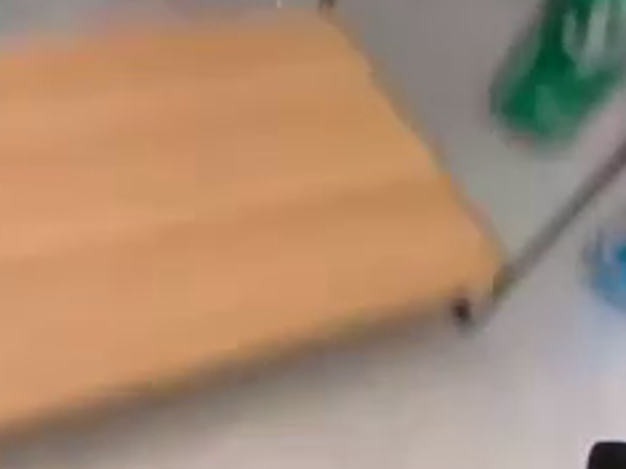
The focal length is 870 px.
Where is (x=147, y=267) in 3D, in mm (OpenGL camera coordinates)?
(-71, -14, -361)

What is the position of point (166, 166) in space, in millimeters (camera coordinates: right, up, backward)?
(-69, 31, -399)

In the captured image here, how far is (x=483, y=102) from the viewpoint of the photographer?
58.4 centimetres

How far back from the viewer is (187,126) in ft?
1.38

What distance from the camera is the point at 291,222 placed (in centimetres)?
40.4

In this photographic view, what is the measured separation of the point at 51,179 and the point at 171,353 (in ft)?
0.32

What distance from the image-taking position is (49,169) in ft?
1.23

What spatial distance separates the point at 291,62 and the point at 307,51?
0.63 inches

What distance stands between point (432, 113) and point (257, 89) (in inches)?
5.84

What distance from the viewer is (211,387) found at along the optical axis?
15.32 inches

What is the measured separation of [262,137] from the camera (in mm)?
433

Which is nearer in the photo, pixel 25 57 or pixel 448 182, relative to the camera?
pixel 25 57

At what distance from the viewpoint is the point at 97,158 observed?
38.8 cm

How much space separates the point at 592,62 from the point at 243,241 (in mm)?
256

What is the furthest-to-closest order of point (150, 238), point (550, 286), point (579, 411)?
1. point (550, 286)
2. point (579, 411)
3. point (150, 238)

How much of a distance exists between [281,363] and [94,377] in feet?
0.37

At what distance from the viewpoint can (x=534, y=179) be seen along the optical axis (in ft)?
1.82

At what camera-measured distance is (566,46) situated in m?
0.53

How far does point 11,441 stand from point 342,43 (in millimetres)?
285

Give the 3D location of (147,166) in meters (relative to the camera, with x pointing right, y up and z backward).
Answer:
(-0.077, 0.031, -0.395)

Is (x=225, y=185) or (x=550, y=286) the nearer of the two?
(x=225, y=185)

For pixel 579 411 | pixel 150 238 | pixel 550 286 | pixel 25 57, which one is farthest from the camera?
pixel 550 286
